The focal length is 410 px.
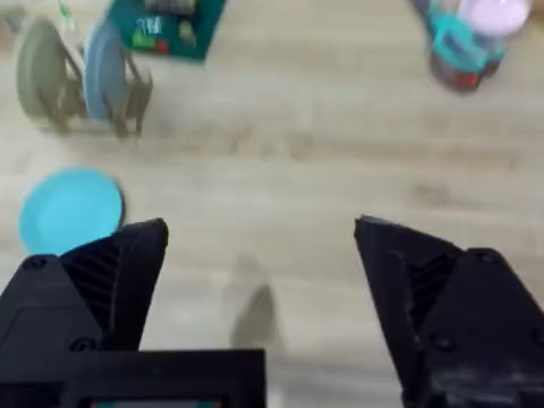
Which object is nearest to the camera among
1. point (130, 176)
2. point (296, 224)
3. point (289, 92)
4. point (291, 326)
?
point (291, 326)

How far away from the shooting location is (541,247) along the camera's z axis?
42.5 centimetres

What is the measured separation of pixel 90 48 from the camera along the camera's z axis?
39.8cm

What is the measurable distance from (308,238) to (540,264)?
0.23 meters

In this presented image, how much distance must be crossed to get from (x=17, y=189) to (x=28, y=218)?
4.7 centimetres

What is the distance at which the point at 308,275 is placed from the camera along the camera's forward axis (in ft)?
1.39

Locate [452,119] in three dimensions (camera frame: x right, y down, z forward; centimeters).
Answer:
(20.8, -9.8, 48.4)

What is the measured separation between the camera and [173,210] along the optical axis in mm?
455

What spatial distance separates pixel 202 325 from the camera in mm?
409

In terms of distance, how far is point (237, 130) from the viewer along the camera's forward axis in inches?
19.28

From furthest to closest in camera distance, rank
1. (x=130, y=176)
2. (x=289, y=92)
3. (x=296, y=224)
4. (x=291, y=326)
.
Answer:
(x=289, y=92), (x=130, y=176), (x=296, y=224), (x=291, y=326)

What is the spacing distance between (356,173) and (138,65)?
313mm

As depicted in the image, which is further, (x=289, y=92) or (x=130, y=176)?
(x=289, y=92)

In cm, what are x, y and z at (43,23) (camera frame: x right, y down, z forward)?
(-24.1, -19.1, 42.6)

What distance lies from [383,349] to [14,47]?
60.0cm

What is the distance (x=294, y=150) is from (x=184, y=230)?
0.15 meters

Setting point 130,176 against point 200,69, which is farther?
point 200,69

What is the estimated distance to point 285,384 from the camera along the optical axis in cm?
38.8

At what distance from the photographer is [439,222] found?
438 millimetres

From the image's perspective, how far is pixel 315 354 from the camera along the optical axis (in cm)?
39.6

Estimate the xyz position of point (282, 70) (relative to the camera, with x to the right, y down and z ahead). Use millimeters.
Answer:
(13, -168, 521)

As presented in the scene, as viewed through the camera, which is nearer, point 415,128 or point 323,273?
point 323,273

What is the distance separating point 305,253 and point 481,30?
35.1cm
